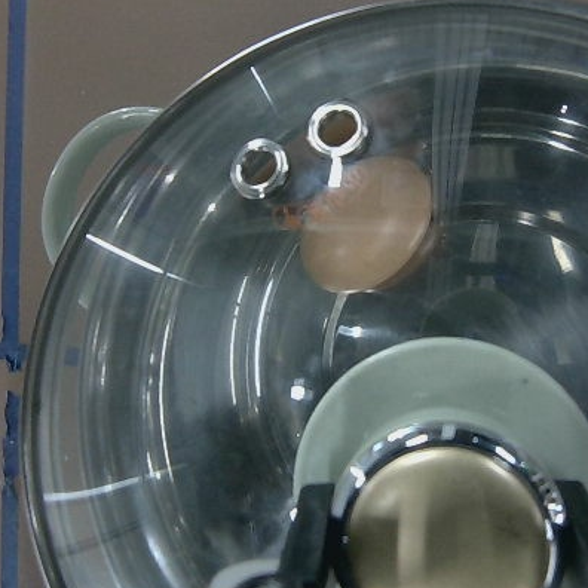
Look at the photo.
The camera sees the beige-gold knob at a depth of 0.13 meters.
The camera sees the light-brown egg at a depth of 0.25 meters.
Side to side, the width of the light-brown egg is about 0.06 meters.
